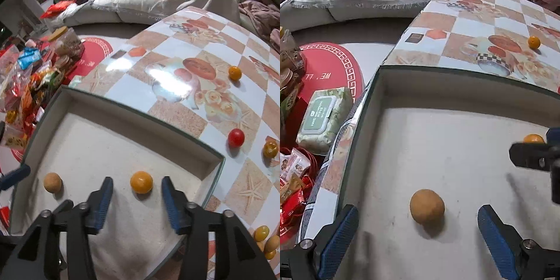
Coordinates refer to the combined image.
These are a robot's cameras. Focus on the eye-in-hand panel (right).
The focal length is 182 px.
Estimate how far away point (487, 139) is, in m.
0.155
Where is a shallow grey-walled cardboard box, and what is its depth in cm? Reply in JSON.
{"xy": [475, 95], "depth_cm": 16.5}
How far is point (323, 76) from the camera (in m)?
0.459
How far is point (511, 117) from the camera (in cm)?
16.3
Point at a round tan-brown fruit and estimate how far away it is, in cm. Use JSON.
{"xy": [427, 207], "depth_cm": 11.5}
